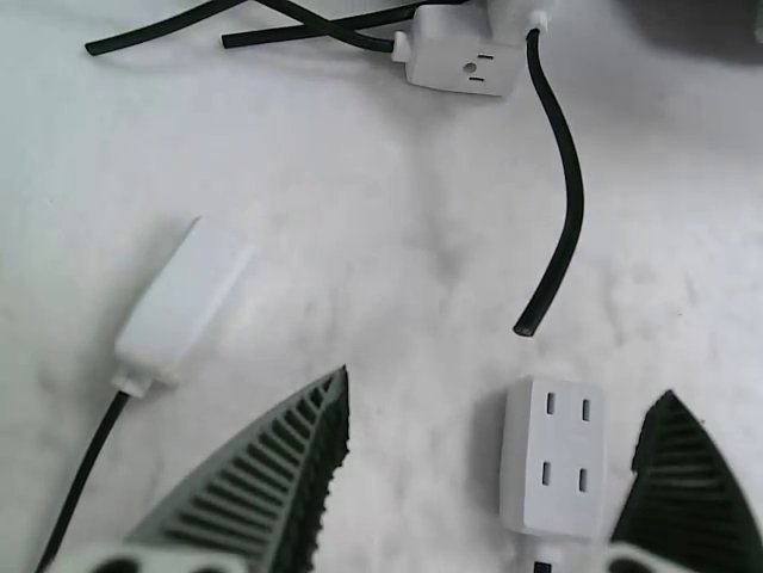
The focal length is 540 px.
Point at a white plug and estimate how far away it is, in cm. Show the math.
Position in the image: (552, 456)
Opposite edges: (500, 475), (603, 475)
Span in pixels = 603 - 500 = 103 px
Actual span ~ 3.2 cm
Distance = focal length * actual span / span in pixels = 540 * 3.2 / 103 = 16.8 cm
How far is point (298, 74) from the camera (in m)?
0.231
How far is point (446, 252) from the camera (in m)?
0.210
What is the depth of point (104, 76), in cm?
21.7
